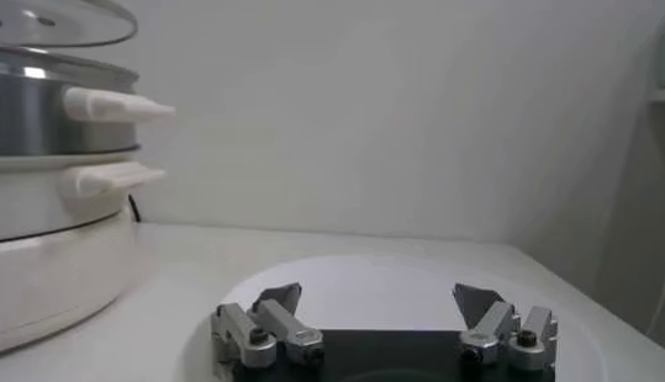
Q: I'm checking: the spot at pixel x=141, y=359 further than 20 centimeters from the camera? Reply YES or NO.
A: YES
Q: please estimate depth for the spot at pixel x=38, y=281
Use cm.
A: 31.7 centimeters
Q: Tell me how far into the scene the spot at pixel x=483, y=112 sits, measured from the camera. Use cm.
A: 66.4 centimeters
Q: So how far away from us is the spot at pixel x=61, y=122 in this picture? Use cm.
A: 31.5 centimeters
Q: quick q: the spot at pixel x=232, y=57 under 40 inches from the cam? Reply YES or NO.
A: YES
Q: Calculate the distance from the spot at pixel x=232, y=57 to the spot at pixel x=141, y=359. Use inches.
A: 18.8 inches
